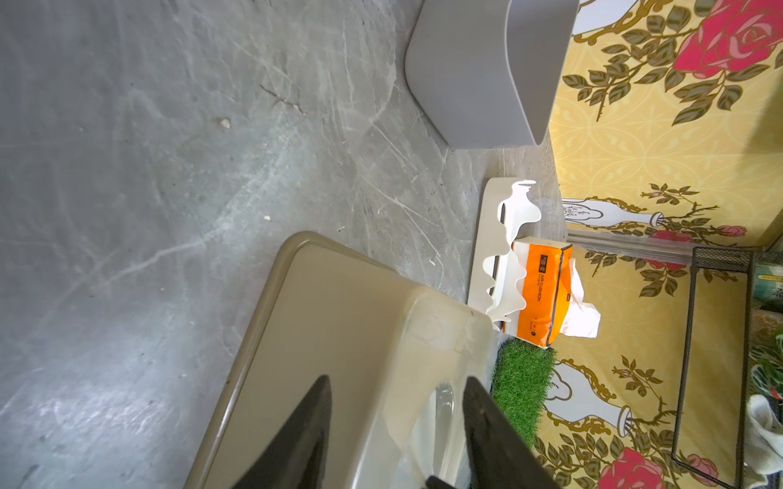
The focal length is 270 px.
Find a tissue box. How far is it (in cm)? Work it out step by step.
Position in the image: (545, 287)
Edge pixels: (539, 346), (542, 239)
Size in the image = √((542 − 539)² + (346 − 239)²) = 107 px
Real size ≈ 16.4 cm
Depth = focal length × real size / size in the image = 270 × 16.4 / 107 = 41.4 cm
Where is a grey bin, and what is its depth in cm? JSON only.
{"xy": [485, 58], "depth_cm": 17.8}
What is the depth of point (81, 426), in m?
0.116
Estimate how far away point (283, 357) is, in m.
0.150
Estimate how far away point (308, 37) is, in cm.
16.6
